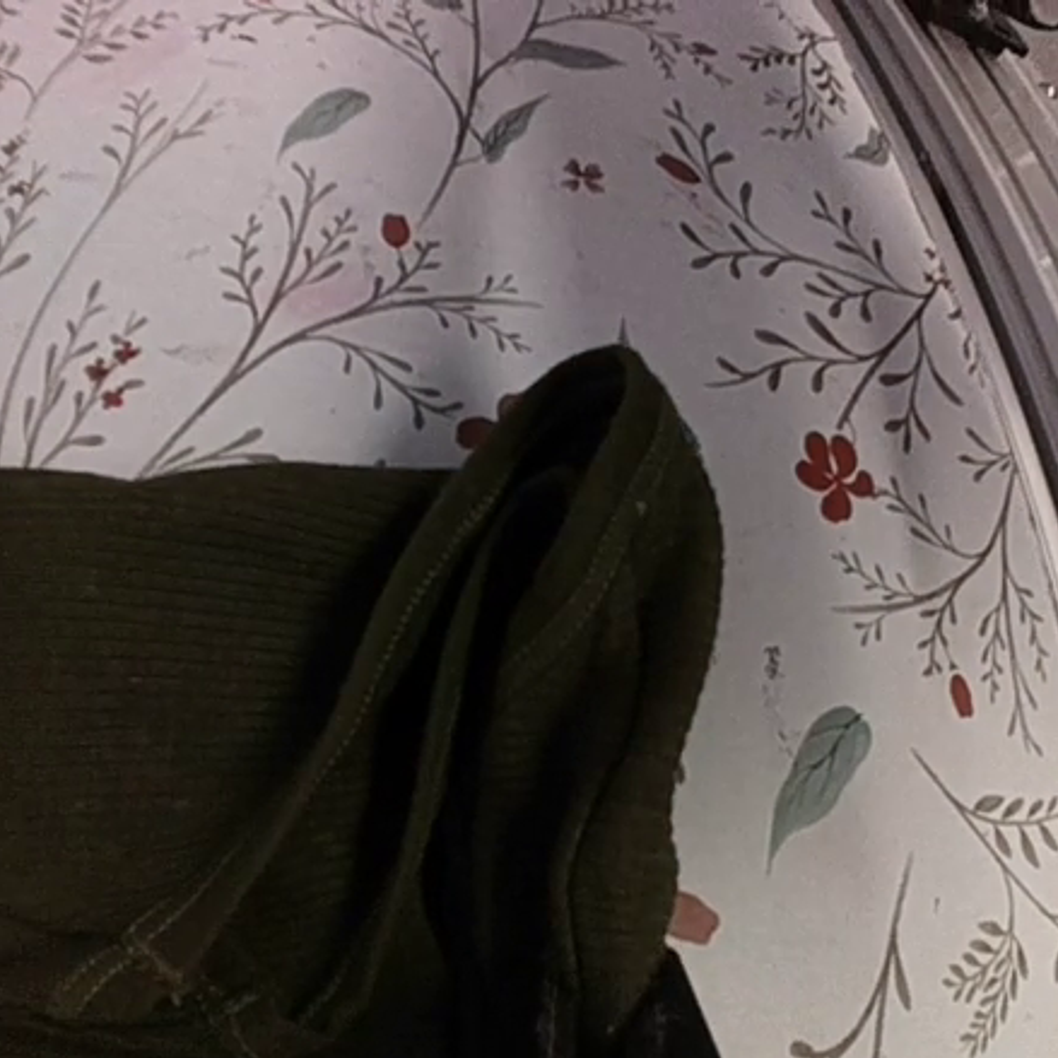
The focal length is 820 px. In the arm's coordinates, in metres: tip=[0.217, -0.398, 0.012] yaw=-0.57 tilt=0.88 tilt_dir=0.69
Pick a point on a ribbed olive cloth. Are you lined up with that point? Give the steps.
Ribbed olive cloth: at (254, 782)
Where the gripper would land if it went straight down: (600, 981)
Error right in the picture: about -0.043 m
Error up in the picture: about 0.022 m
Picture right, in the arm's axes = (cos(yaw), sin(yaw)) = (cos(-0.57), sin(-0.57)) = (0.842, -0.540)
Picture up, in the arm's axes = (-sin(yaw), cos(yaw)) = (0.540, 0.842)
Move = error right * picture right + error up * picture up = -0.043 * (0.842, -0.540) + 0.022 * (0.540, 0.842) = (-0.024, 0.042) m
Goal = tip + move = (0.217, -0.398) + (-0.024, 0.042) = (0.193, -0.356) m
Distance to move = sqrt((-0.024)^2 + 0.042^2) = 0.048 m
Lined up (within 0.02 m)? 0.048 >= 0.02, so no
